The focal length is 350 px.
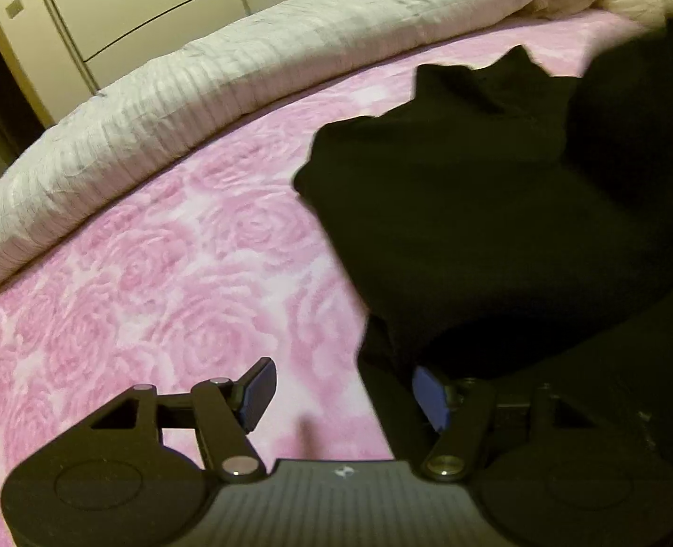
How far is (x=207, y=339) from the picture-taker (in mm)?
234

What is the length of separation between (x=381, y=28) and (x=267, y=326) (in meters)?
0.463

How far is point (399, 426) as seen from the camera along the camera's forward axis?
0.154 m

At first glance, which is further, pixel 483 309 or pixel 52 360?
pixel 52 360

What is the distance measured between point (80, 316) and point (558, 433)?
392mm

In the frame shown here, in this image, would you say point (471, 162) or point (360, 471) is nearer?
point (360, 471)

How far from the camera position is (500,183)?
216mm

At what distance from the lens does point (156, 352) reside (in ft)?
0.784

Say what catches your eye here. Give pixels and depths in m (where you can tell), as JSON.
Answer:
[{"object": "black garment", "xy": [492, 205], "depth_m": 0.203}, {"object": "cream wardrobe", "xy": [130, 12]}, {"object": "rolled white quilt", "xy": [162, 102], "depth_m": 0.371}, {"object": "pink rose-pattern sheet", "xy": [162, 285], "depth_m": 0.282}]

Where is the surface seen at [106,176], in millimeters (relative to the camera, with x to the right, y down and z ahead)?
(-301, -129, 377)

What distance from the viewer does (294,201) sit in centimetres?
30.0

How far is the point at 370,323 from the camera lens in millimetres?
200

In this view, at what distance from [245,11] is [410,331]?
66.10 inches

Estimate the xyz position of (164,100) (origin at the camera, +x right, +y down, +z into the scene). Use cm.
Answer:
(-22.1, -22.2, 37.2)

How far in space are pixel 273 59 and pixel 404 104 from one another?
0.195 metres

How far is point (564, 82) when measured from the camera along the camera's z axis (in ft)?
1.058

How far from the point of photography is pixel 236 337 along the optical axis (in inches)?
8.97

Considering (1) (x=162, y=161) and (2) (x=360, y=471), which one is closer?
(2) (x=360, y=471)
